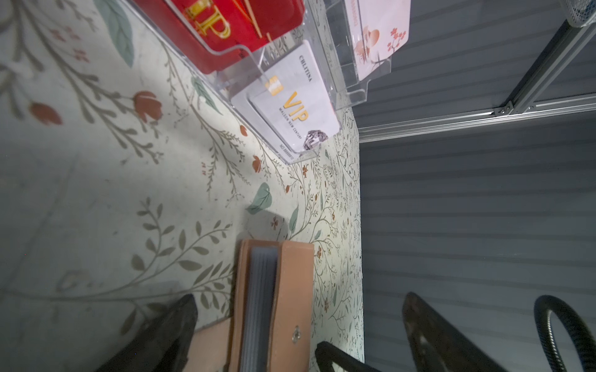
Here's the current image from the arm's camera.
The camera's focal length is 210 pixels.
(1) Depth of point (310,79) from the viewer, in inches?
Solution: about 5.3in
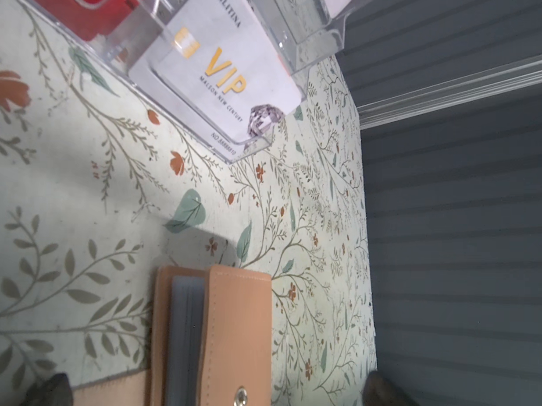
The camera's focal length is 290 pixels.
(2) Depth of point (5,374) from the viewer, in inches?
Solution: about 2.8in
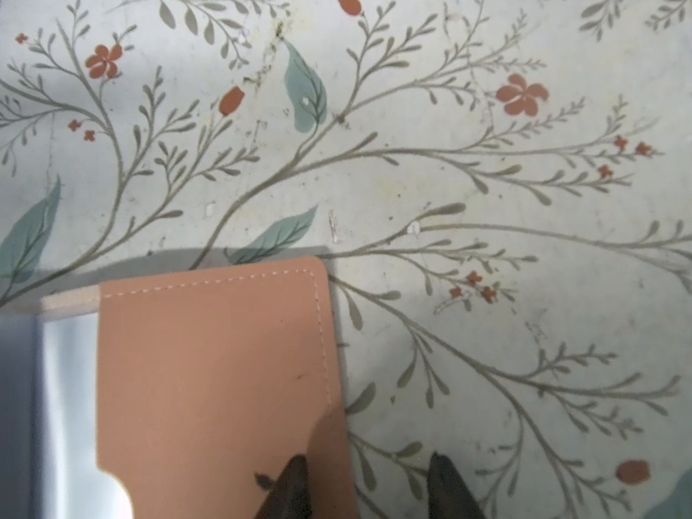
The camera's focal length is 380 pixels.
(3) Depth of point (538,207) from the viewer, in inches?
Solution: about 4.2in
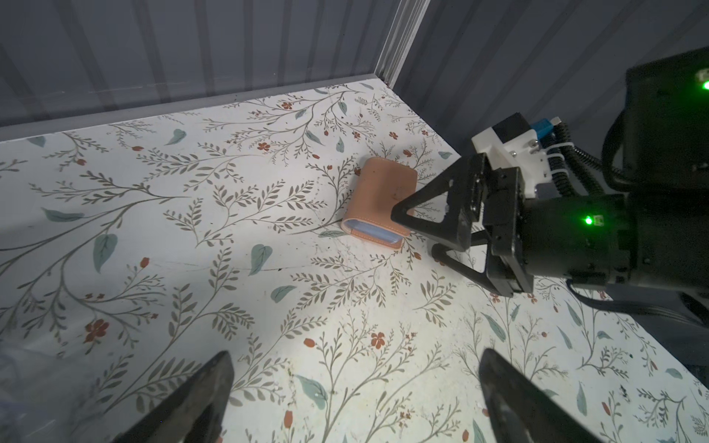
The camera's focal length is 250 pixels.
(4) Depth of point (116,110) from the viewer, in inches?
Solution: about 11.3in
